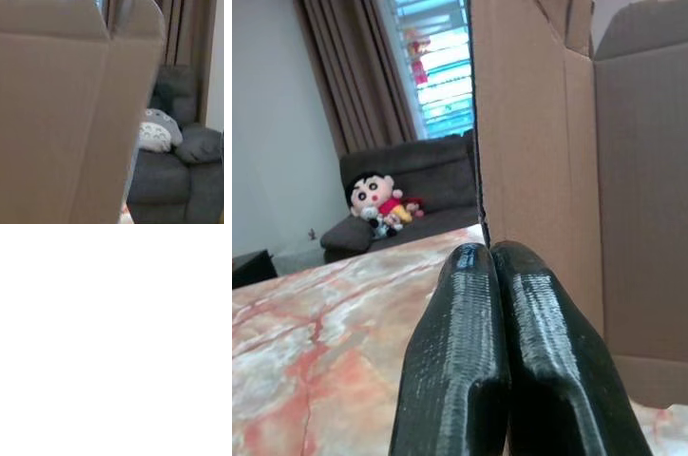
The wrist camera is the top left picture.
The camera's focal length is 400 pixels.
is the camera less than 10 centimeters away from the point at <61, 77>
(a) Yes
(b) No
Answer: b
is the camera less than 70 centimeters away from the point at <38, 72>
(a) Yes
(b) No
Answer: a
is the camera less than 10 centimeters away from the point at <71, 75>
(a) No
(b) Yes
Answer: a
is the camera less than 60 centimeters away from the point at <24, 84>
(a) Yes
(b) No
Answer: a
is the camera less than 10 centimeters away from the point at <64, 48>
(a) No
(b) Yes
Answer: a
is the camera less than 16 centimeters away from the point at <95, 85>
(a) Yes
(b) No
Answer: b
